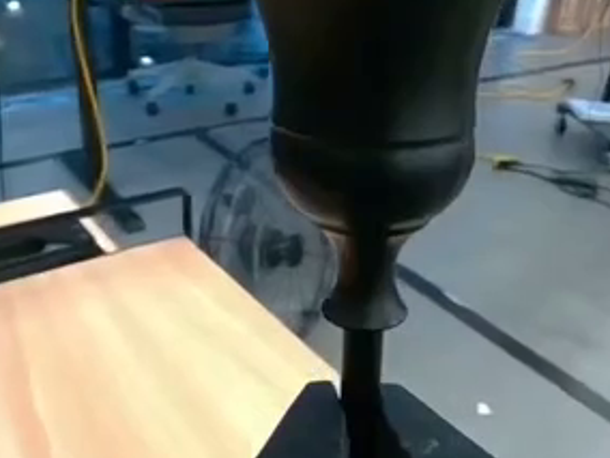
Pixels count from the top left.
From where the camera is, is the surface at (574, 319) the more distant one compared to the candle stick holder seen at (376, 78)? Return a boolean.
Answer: True
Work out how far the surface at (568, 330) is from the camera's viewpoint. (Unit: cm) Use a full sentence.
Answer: The surface at (568, 330) has a depth from the camera of 217.2 cm.
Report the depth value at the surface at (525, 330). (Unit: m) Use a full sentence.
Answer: Looking through the camera, the surface at (525, 330) is about 2.157 m away.
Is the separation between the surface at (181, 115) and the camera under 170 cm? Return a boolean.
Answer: False
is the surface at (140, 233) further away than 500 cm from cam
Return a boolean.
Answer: False
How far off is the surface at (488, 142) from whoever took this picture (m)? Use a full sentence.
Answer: Along the camera's viewing axis, the surface at (488, 142) is 3.494 m out.
